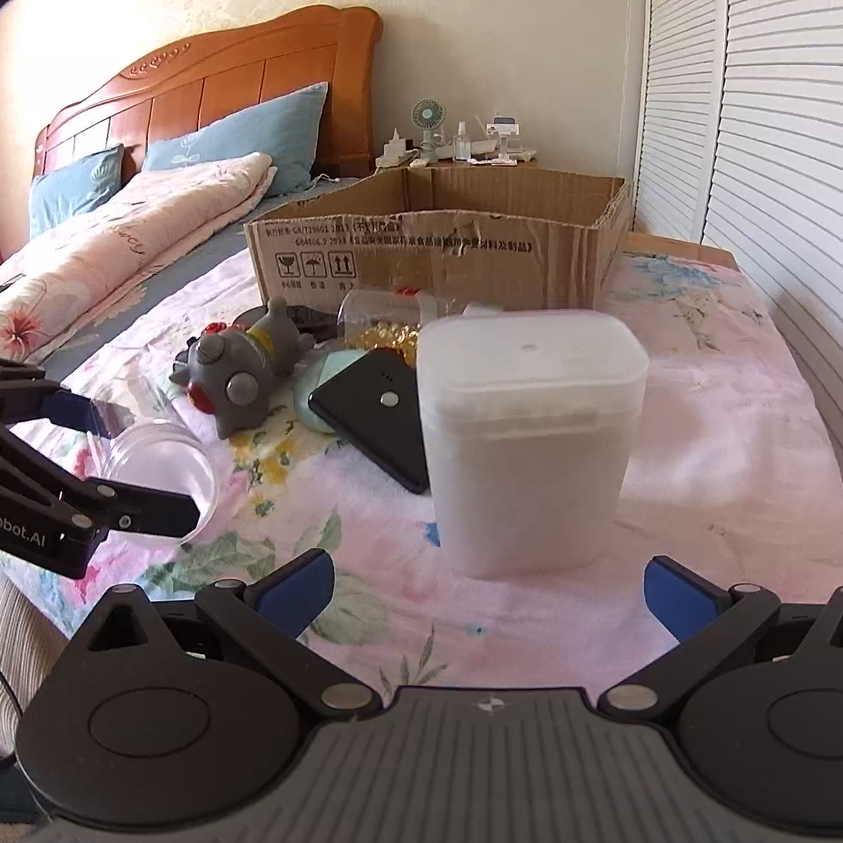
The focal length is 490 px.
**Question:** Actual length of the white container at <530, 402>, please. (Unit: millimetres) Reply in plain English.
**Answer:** At full length, the white container at <530, 402> measures close to 88 mm.

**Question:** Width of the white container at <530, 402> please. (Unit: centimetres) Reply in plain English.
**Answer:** The true width of the white container at <530, 402> is 6.0 cm.

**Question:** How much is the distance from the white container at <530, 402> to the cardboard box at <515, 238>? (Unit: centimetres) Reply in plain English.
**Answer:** The white container at <530, 402> and the cardboard box at <515, 238> sit about 16.6 cm from each other.

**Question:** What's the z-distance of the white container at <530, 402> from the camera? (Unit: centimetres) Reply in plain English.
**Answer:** The camera is separated from the white container at <530, 402> by 12.3 cm.

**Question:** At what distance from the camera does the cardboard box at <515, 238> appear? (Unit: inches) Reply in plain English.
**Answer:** The camera sees the cardboard box at <515, 238> at a depth of 9.9 in.

